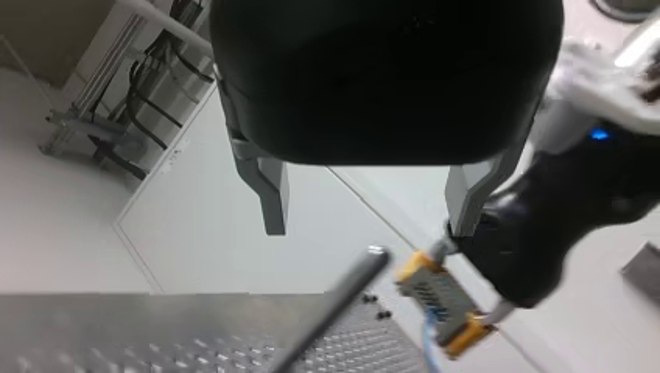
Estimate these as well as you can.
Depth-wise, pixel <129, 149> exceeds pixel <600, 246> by 2.5 feet.
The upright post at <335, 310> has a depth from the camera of 0.7 feet.
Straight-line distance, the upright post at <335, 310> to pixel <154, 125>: 6.3 feet.
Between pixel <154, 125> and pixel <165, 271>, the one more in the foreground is pixel <165, 271>.
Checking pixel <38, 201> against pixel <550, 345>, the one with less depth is pixel <550, 345>.
